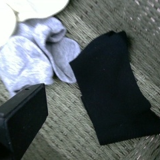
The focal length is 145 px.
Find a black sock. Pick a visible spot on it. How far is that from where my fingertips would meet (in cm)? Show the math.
Where the fingertips would meet: pixel (113, 91), depth ≈ 11.2 cm
Black sock: pixel (114, 90), depth ≈ 19.1 cm
Forward = object depth − fingertip depth = 19.1 − 11.2 = 7.9 cm
Right of the fingertips ≈ 0.8 cm
Down from the fingertips ≈ 0.5 cm
Total distance = √(forward² + right² + down²) = √(7.9² + 0.8² + 0.5²) = 8.0 cm
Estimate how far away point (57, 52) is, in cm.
20.2
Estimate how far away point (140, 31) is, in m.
0.205
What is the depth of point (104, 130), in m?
0.181
